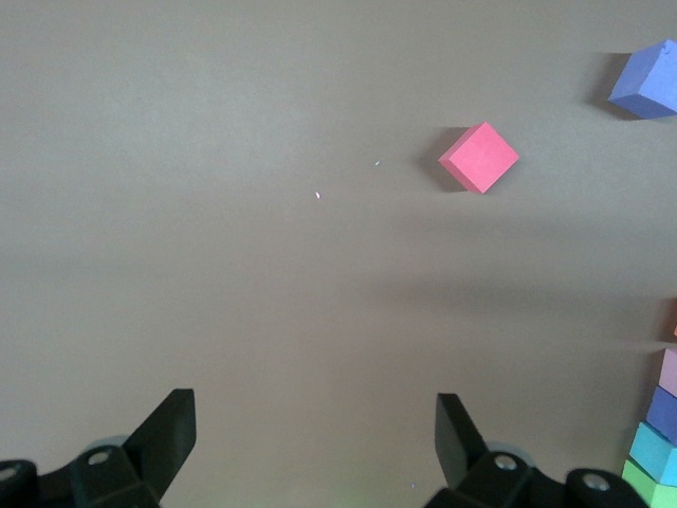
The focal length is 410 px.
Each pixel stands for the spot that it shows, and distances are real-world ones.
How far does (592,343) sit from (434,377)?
23.6 centimetres

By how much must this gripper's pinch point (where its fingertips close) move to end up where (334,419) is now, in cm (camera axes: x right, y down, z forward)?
(0.0, 18.6, 46.6)

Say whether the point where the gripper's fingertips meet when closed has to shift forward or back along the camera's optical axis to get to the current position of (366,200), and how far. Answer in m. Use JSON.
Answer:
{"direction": "forward", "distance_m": 0.392}

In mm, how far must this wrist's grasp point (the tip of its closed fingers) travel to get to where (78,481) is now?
86

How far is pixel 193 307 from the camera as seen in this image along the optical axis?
0.593 m

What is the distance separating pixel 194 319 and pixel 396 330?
0.968ft

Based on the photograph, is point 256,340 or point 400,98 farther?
point 256,340

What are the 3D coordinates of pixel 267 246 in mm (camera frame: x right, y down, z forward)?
(-104, -17, 572)

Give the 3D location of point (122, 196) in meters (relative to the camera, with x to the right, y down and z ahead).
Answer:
(-0.302, -0.086, 0.560)

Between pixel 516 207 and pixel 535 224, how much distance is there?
0.036 m

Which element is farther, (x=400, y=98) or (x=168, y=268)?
(x=168, y=268)

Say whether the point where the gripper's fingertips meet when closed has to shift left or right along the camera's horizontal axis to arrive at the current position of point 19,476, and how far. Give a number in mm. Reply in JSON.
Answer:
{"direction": "left", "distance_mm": 65}

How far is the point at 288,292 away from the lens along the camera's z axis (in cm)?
58.6

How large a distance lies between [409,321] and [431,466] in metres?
0.247

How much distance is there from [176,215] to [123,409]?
0.321 metres

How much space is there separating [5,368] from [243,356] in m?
0.367

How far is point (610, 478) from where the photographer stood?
95mm

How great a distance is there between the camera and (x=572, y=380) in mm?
609

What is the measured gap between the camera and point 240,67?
20.55 inches

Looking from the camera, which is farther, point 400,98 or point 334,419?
point 334,419

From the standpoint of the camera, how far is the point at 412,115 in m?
0.532

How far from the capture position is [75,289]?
590 millimetres

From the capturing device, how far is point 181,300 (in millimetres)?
591

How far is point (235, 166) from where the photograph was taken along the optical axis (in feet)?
1.801

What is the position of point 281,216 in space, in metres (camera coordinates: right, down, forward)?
(-0.082, -0.058, 0.562)
